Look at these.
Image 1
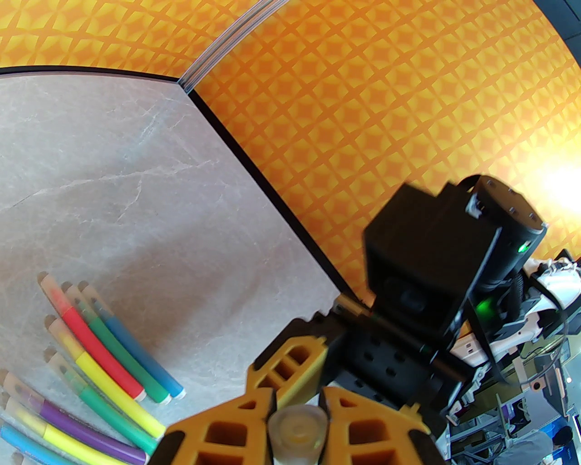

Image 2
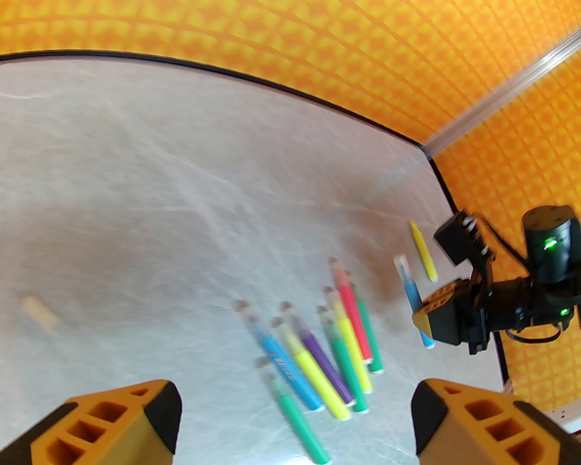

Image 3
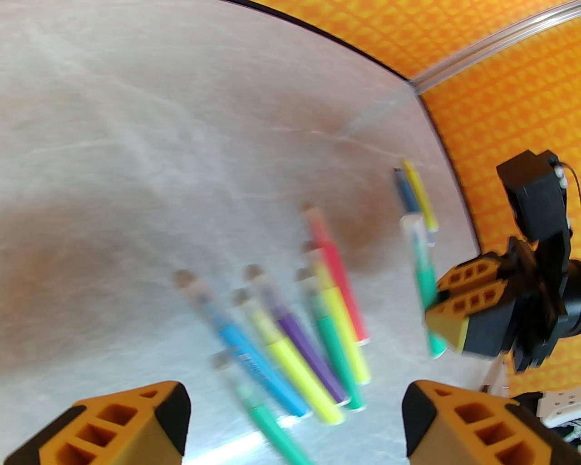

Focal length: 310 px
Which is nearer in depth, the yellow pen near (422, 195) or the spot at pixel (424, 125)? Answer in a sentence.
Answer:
Measured from the camera, the closer of the yellow pen near (422, 195) and the spot at pixel (424, 125) is the yellow pen near (422, 195).
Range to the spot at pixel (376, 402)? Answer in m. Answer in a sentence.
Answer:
The camera is separated from the spot at pixel (376, 402) by 0.271 meters.
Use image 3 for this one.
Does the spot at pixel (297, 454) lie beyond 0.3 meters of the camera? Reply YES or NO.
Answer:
NO.
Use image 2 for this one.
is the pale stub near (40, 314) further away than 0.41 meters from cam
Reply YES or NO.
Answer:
NO.
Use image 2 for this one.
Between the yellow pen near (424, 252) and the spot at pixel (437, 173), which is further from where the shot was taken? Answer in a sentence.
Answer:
Of the spot at pixel (437, 173) and the yellow pen near (424, 252), the camera is farther from the spot at pixel (437, 173).
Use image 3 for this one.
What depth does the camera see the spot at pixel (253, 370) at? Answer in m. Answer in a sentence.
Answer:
By my estimate, the spot at pixel (253, 370) is 0.195 meters from the camera.
